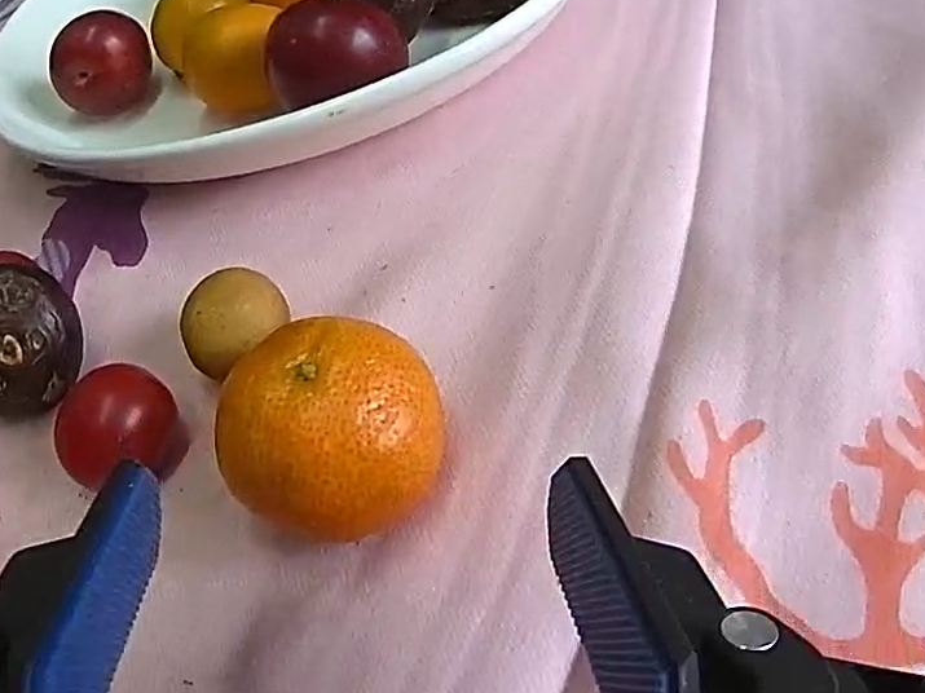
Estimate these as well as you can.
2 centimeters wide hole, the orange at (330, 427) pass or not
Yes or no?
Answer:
no
